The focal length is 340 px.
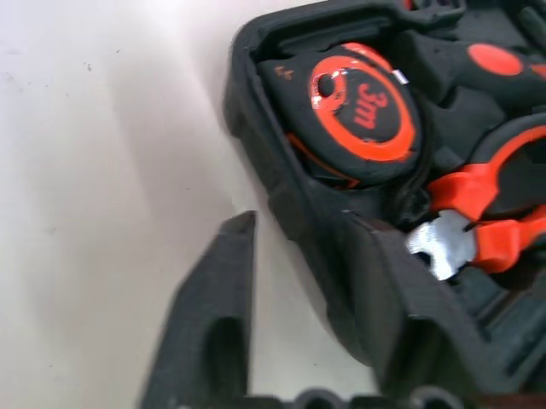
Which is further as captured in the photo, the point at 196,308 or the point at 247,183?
the point at 247,183

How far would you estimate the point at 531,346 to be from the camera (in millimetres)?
116

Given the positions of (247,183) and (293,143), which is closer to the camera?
(293,143)

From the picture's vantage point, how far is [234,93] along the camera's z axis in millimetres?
100

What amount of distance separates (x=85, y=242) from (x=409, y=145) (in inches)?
4.25

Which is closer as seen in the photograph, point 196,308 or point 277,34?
point 196,308

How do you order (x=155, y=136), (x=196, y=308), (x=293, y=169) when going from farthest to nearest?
(x=155, y=136)
(x=293, y=169)
(x=196, y=308)

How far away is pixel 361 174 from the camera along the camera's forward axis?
0.102 m

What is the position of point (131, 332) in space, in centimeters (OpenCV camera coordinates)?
(-4.2, 3.7, 9.9)

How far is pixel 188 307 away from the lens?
2.37 inches

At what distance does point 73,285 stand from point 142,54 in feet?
0.288

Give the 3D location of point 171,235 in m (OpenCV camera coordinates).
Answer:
(-0.034, 0.009, 0.111)

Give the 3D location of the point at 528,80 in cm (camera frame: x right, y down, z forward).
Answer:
(11.5, -5.7, 14.9)

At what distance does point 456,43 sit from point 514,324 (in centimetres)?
11.6

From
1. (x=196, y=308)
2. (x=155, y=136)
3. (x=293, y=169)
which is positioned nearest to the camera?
(x=196, y=308)

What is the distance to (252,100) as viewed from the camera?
0.321 feet

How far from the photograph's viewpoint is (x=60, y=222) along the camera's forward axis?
0.334 ft

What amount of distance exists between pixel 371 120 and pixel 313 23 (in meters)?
0.040

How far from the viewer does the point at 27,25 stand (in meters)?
0.118

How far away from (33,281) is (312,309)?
85mm

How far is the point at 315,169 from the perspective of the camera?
102mm

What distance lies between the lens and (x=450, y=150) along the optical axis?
0.122m

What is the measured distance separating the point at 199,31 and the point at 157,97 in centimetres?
3.9
